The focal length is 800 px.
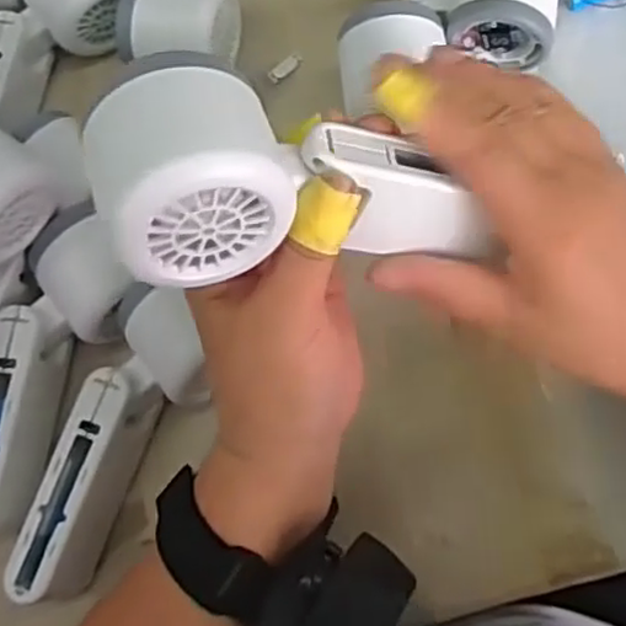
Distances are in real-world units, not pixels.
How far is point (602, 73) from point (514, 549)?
260 mm

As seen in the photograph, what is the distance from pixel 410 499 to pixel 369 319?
90 mm

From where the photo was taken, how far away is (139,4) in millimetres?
426

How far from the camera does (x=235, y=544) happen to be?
31.2 centimetres

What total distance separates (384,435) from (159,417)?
113 millimetres

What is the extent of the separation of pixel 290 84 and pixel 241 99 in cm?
22.5

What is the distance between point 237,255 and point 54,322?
0.599 ft

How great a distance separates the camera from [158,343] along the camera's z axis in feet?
1.299

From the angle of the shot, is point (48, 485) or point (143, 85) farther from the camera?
point (48, 485)

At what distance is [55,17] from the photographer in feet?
1.470

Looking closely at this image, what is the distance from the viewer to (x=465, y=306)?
290mm

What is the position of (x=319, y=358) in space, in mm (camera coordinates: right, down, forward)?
(3, 15, 291)

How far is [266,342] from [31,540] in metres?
0.175

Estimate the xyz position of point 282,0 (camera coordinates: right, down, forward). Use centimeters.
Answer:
(-1.9, -19.2, 47.7)

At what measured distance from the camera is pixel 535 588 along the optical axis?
38.7 centimetres

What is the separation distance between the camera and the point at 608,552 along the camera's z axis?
38.4 centimetres

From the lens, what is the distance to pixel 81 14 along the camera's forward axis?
1.459ft

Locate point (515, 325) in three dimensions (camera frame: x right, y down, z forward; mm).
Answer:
(72, 4, 283)

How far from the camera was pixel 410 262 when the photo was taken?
29.7cm
